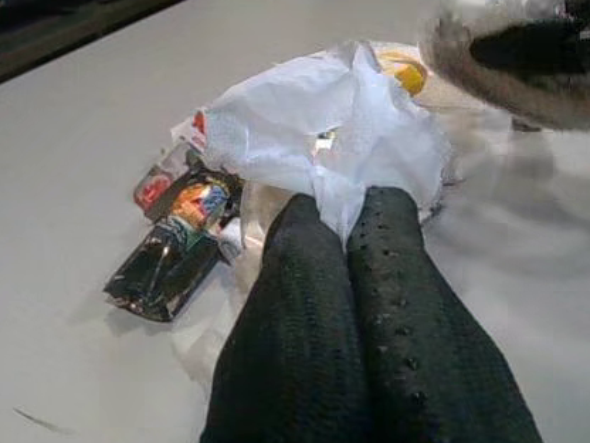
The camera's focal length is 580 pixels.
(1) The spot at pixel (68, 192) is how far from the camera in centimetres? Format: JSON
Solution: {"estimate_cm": 43.7}
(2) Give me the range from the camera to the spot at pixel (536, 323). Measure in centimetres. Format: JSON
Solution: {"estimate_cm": 28.7}
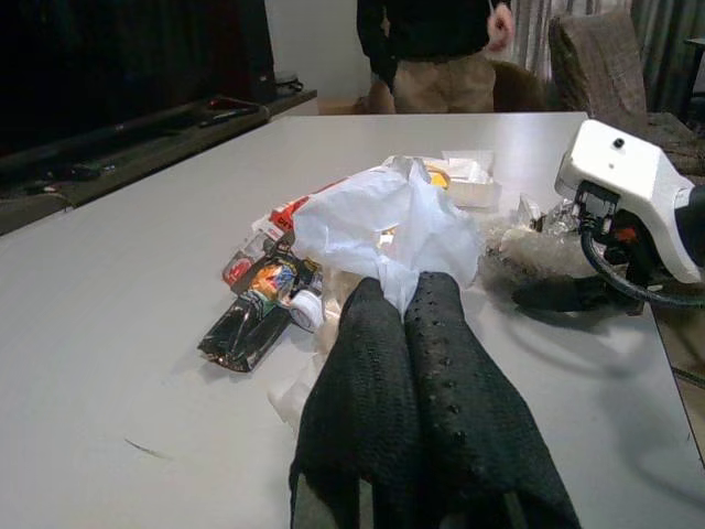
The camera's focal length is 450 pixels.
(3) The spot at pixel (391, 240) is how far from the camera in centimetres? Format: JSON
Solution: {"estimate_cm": 9.7}
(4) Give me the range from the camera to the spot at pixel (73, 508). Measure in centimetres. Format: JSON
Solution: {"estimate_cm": 22.7}
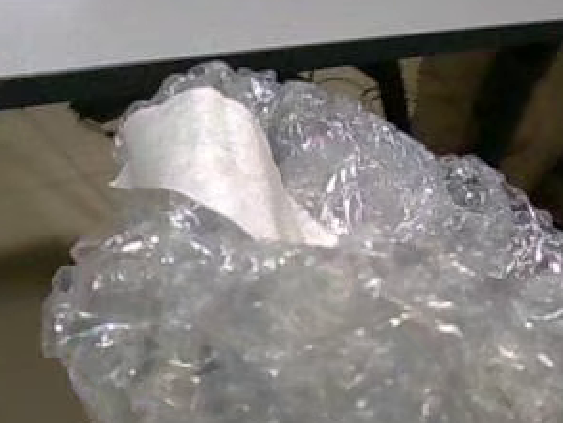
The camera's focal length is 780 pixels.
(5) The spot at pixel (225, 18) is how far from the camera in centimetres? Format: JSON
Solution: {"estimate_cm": 44.2}
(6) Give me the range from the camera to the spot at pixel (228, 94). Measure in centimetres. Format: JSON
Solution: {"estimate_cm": 10.2}
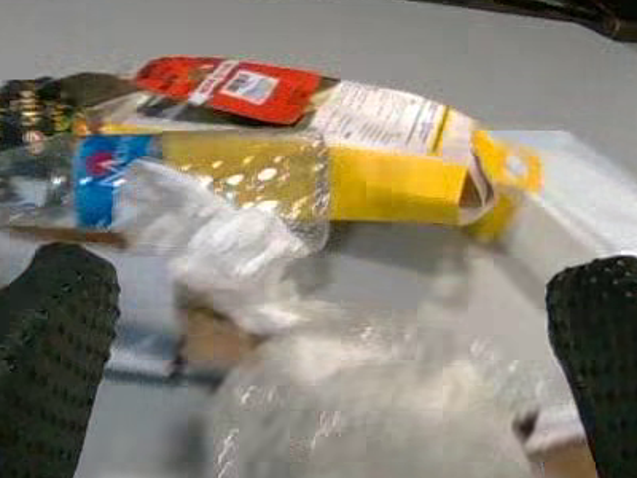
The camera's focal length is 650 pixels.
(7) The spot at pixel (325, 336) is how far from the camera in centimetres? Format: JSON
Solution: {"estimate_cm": 16.6}
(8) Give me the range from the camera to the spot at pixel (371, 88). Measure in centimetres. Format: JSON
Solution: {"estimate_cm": 31.1}
